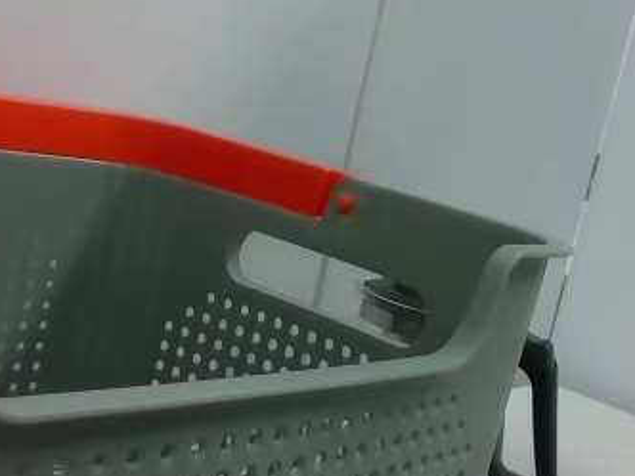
the surface at (354,157) depth - 0.75 metres
the surface at (339,148) depth from viewpoint - 0.74 metres
depth offset the surface at (257,37) relative to the surface at (31,431) - 0.41 metres
